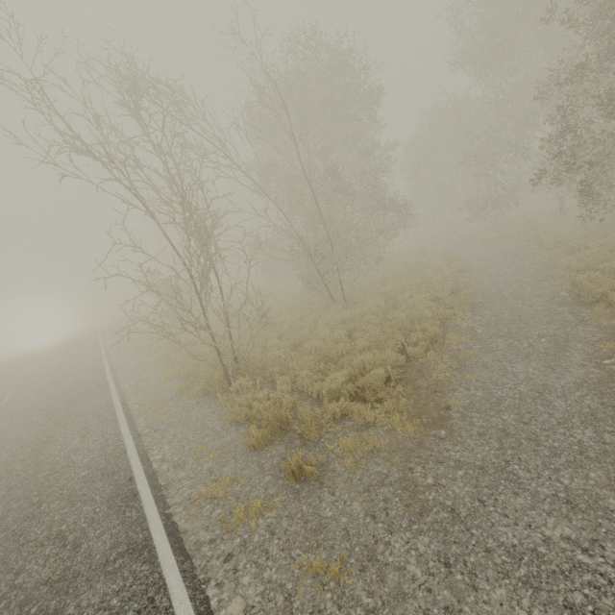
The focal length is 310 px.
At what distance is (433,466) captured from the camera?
186 inches

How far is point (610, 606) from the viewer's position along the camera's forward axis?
277cm

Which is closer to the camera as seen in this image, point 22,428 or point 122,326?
point 22,428

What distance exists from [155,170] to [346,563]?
26.0 ft

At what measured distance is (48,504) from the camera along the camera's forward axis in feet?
18.8

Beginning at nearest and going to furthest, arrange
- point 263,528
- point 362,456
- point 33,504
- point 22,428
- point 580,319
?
point 263,528 < point 362,456 < point 33,504 < point 580,319 < point 22,428

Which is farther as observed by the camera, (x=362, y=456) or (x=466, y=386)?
(x=466, y=386)

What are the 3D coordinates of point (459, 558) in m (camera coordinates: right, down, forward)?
(1.70, 2.80, 3.43)

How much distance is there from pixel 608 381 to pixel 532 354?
1508 millimetres

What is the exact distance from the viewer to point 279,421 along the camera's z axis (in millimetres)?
6352

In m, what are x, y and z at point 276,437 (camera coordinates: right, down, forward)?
(-0.64, 2.66, 6.29)

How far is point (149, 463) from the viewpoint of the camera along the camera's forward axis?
6426 mm

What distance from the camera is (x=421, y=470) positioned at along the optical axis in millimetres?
4695

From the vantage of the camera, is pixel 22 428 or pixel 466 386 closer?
pixel 466 386

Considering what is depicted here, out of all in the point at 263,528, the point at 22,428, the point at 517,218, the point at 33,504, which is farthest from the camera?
the point at 517,218

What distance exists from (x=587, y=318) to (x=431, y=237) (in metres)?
21.1

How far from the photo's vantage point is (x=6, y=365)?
796 inches

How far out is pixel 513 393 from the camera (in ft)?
19.8

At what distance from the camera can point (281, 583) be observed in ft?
11.9

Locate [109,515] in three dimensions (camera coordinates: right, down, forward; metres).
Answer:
(-3.31, 3.47, 5.12)

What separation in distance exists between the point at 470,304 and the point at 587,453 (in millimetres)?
6422

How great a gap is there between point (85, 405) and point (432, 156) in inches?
1370
